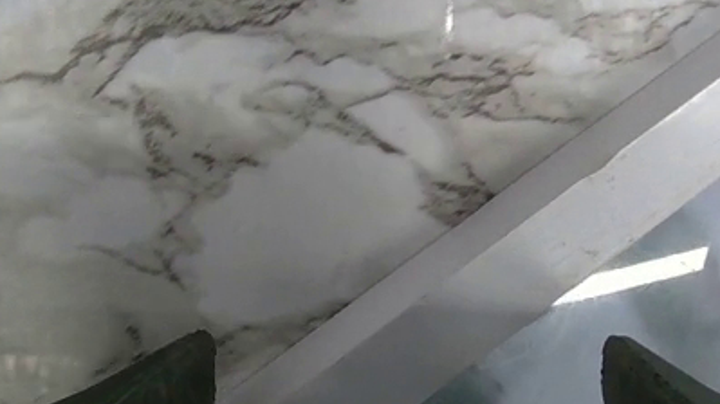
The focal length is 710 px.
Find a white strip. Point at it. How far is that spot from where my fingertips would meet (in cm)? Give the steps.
Where the fingertips would meet: pixel (408, 352), depth ≈ 14.9 cm
White strip: pixel (484, 280), depth ≈ 15.3 cm
Forward = object depth − fingertip depth = 15.3 − 14.9 = 0.4 cm
Right of the fingertips ≈ 1.6 cm
Down from the fingertips ≈ -1.5 cm
Distance = √(forward² + right² + down²) = √(0.4² + 1.6² + (-1.5)²) = 2.2 cm
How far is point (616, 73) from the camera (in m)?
0.164
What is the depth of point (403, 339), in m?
0.152
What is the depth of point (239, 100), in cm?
14.2
